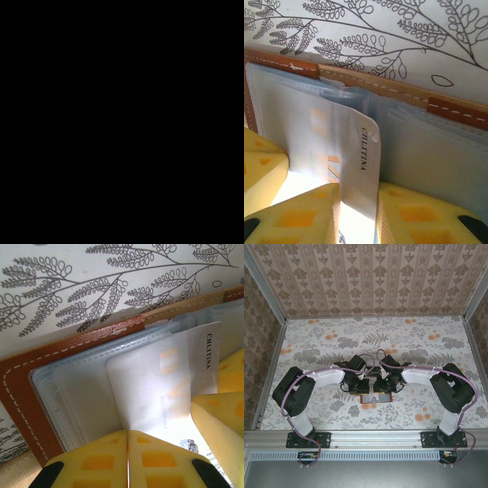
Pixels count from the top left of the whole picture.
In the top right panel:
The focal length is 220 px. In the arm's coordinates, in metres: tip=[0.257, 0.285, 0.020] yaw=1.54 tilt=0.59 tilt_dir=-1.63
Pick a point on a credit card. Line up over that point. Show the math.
Credit card: pixel (359, 187)
Going straight down, the gripper lands at: (357, 192)
Gap right in the image ≈ 0.003 m
Gap up in the image ≈ 0.006 m
Image right, in the arm's axes = (cos(yaw), sin(yaw)) = (cos(1.54), sin(1.54)) = (0.031, 1.000)
Image up, in the arm's axes = (-sin(yaw), cos(yaw)) = (-1.000, 0.031)
Move = gap right × image right + gap up × image up = 0.003 × (0.031, 1.000) + 0.006 × (-1.000, 0.031) = (-0.006, 0.003) m
Goal = tip + move = (0.257, 0.285) + (-0.006, 0.003) = (0.251, 0.288) m
Distance to move = √((-0.006)² + 0.003²) = 0.007 m
Lined up to begin with (within 0.02 m)? 0.007 < 0.02, so yes
